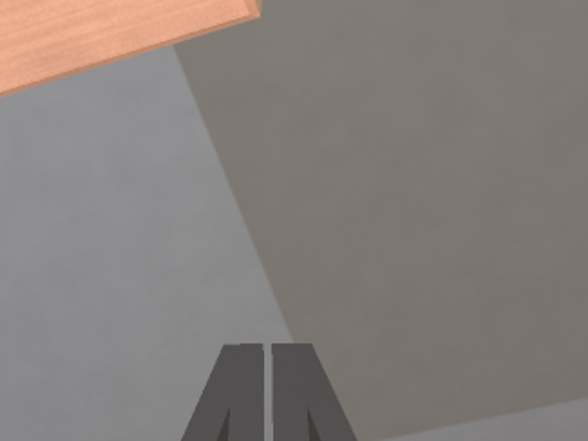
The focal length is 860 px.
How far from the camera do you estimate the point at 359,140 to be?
1.123 m

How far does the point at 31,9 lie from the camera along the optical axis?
190 millimetres

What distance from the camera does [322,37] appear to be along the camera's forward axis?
104.5cm

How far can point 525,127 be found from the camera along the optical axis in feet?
3.655

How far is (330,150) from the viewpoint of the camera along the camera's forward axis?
1.131 meters

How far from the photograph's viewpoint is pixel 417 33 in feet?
3.423

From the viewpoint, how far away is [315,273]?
1.241 m

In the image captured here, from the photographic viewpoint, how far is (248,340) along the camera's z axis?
51.56 inches

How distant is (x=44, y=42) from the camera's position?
0.639 feet
